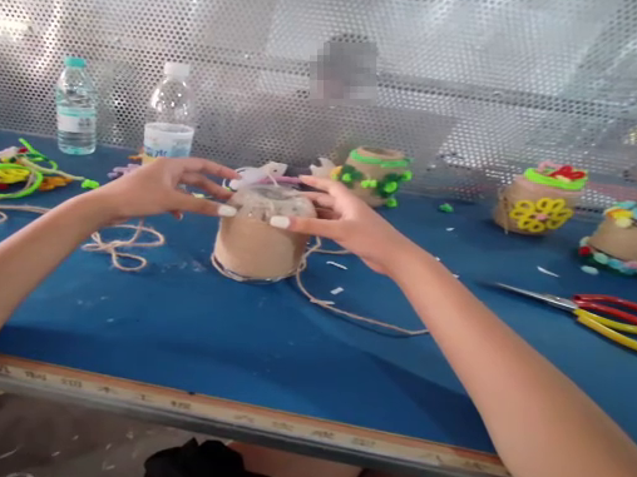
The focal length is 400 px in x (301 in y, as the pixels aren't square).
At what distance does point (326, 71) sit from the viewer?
1.20 m

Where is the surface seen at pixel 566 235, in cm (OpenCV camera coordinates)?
(39.7, -1.4, 75.4)

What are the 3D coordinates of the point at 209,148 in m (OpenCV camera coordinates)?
(-0.248, -0.276, 0.860)

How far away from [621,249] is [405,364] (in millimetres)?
449

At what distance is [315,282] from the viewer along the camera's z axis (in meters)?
0.44

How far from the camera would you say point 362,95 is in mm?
1239

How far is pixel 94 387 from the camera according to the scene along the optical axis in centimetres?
26.2

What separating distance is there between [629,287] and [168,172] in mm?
621

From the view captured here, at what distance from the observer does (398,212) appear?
0.73 metres

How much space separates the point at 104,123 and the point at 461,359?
769 mm

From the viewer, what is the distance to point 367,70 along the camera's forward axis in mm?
1244

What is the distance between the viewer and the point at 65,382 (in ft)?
0.85

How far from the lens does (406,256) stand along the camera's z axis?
0.34 meters

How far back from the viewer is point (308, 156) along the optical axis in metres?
0.82

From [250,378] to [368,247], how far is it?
158 mm

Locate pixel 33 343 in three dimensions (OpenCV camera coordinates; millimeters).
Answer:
(-203, 99, 261)

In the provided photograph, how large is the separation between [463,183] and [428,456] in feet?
2.54
